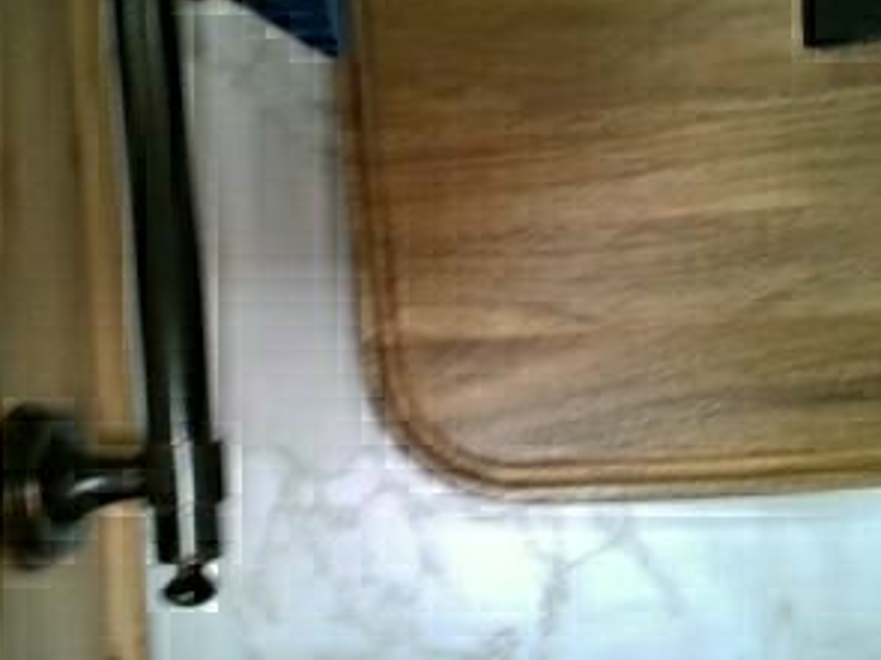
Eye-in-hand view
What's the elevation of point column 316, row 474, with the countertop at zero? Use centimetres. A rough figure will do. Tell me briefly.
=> Its height is 0 centimeters.
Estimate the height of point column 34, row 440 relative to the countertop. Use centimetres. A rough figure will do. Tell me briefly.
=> Its height is 10 centimeters.
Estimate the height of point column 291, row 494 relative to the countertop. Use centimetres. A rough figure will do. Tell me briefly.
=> Its height is 0 centimeters.
